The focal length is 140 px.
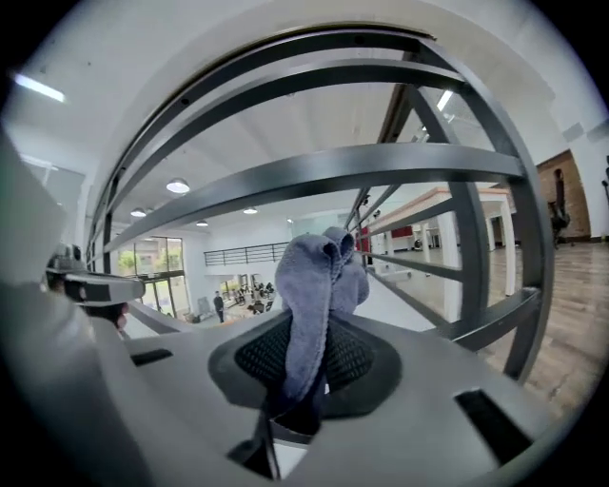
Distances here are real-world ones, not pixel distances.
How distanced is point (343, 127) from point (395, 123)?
3.945 m

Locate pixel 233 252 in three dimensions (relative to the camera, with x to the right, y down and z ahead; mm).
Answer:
(-3908, 668, 7381)

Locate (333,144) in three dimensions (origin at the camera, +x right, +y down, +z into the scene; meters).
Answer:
(0.893, -3.039, 4.009)

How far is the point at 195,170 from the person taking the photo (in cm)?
407.2

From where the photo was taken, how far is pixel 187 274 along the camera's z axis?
6472 mm

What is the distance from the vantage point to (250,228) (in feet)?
24.188

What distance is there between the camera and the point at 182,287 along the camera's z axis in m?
6.193

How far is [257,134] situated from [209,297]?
887.3 centimetres

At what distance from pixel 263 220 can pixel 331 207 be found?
11.524 ft

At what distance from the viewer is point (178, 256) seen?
6311mm

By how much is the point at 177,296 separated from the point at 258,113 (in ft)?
28.773

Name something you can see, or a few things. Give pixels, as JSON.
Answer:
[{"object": "handrail", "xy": [314, 182]}, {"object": "blue cloth", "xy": [319, 286]}]

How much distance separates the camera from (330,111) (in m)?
2.769

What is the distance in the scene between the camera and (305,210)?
674.1cm

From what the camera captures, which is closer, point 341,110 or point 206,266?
point 341,110

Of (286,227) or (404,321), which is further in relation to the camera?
(286,227)

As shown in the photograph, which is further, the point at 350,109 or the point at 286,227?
the point at 286,227

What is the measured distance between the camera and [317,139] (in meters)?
3.795
